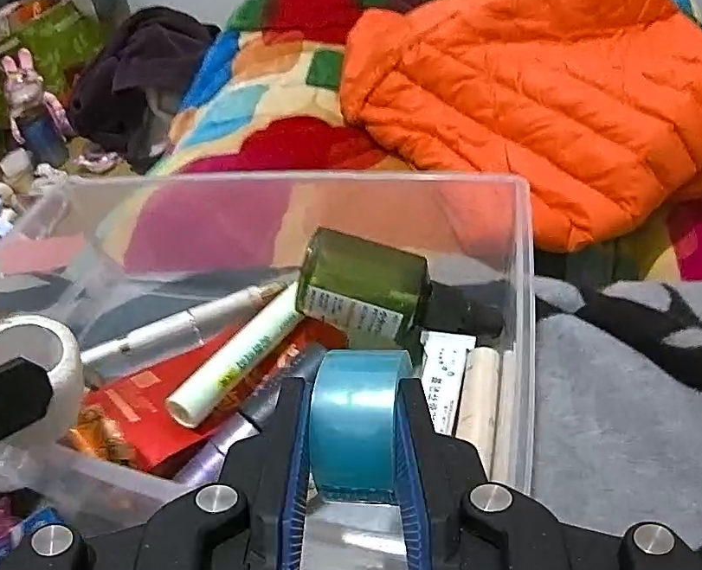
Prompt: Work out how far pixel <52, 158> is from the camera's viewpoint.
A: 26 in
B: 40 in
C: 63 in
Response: B: 40 in

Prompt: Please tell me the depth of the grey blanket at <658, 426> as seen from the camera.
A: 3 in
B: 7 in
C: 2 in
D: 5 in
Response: B: 7 in

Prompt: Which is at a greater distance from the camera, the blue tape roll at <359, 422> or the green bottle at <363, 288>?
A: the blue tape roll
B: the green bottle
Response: B: the green bottle

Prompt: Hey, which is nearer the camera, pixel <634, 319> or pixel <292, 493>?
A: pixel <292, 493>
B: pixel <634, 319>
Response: A: pixel <292, 493>

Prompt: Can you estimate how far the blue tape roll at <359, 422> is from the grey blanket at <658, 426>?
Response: 6 in

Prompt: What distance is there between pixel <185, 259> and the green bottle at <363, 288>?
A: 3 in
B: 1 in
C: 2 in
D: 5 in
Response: D: 5 in

